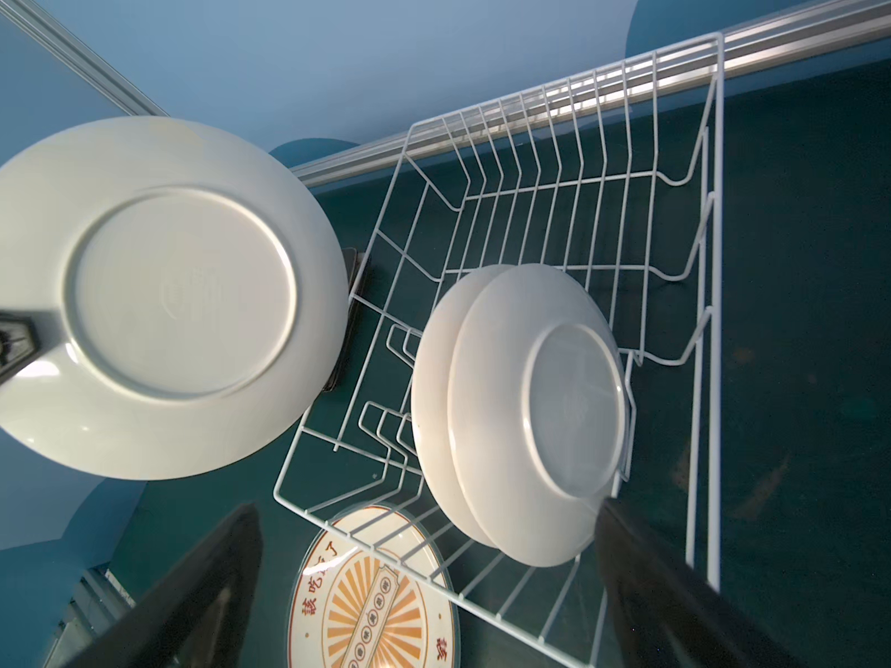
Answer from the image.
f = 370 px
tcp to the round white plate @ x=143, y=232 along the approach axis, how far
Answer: 129 mm
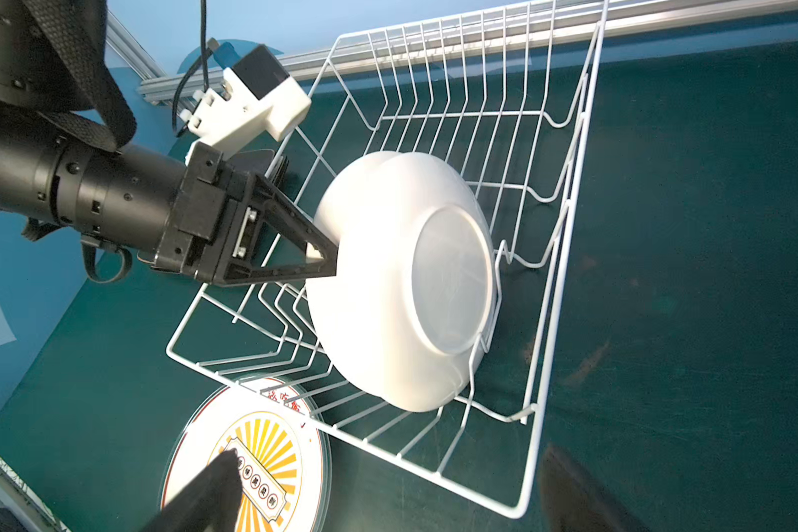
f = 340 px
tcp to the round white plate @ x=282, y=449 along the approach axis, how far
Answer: 177 mm
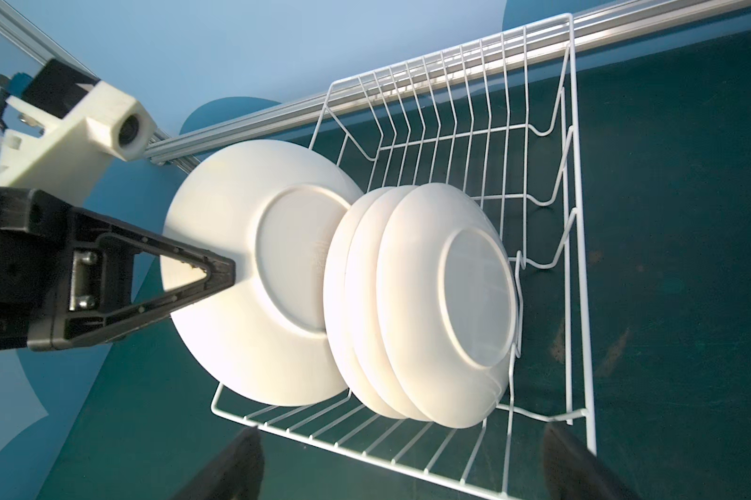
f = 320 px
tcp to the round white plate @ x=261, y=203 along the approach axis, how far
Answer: 144 mm
